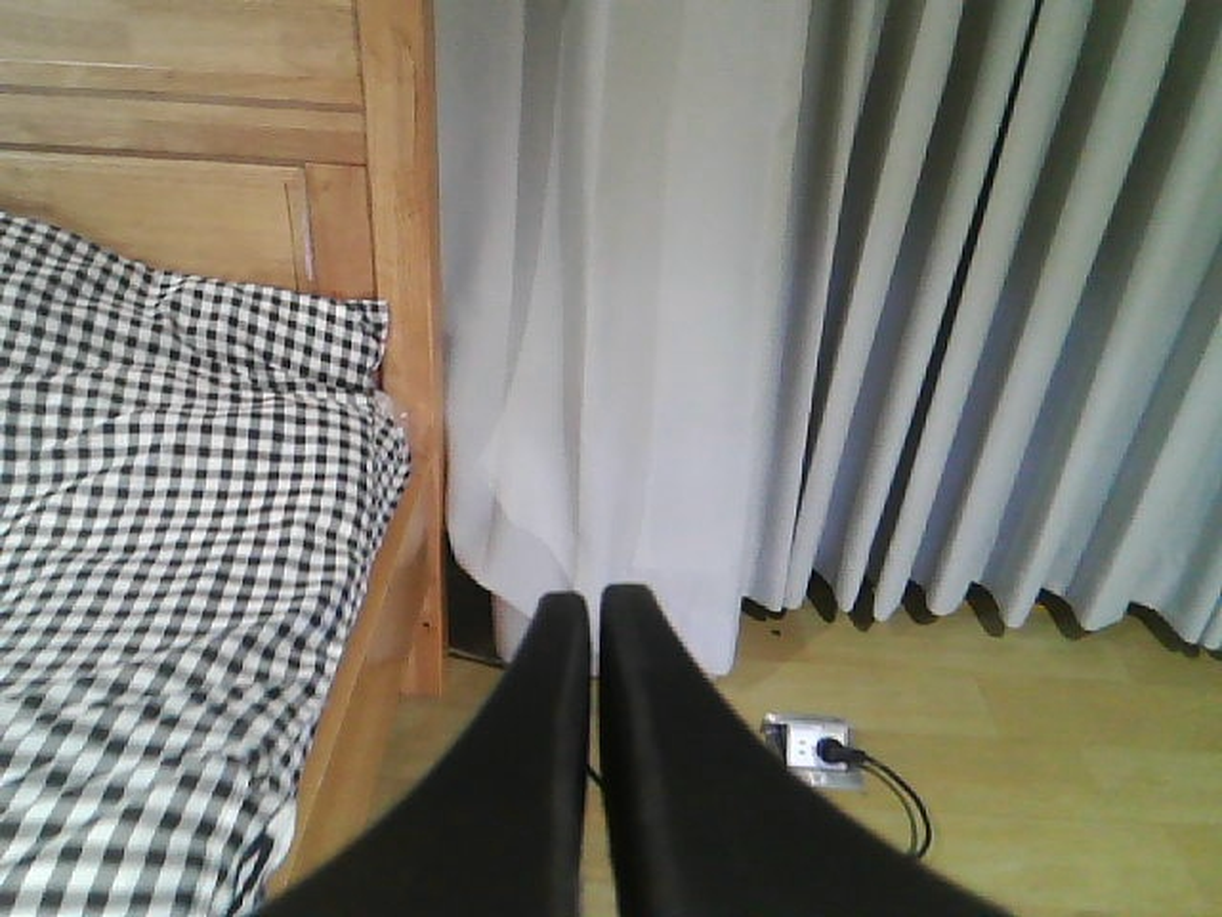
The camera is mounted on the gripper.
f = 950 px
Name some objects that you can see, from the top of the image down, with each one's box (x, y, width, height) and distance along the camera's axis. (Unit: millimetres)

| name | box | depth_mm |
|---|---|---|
| wooden bed frame | [0, 0, 445, 890] | 963 |
| white curtain | [437, 0, 785, 672] | 1128 |
| black white checkered bedsheet | [0, 214, 407, 701] | 832 |

